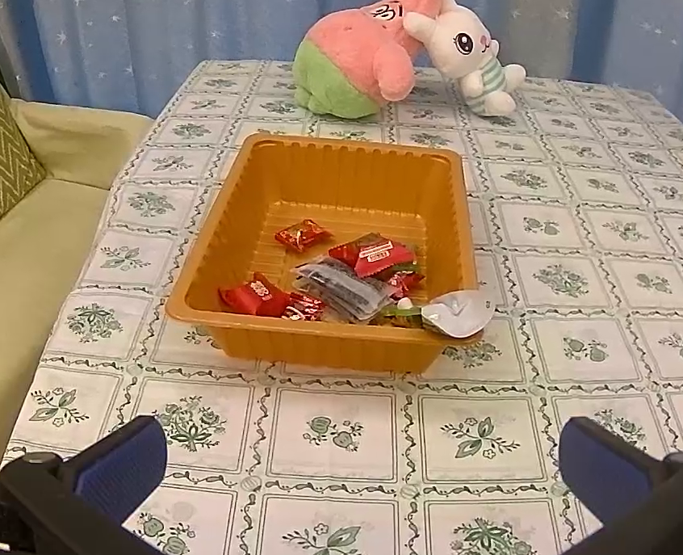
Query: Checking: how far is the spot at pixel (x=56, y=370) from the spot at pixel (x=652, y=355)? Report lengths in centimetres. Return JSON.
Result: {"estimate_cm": 48.6}
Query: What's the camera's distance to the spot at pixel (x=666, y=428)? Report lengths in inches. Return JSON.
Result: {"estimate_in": 15.7}
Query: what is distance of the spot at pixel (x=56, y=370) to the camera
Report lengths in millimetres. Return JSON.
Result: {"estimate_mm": 431}
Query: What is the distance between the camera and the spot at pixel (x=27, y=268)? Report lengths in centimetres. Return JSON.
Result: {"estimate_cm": 105.1}
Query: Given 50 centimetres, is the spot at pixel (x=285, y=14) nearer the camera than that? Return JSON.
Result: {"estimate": false}
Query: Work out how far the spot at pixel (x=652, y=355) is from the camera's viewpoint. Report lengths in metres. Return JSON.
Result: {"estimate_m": 0.459}
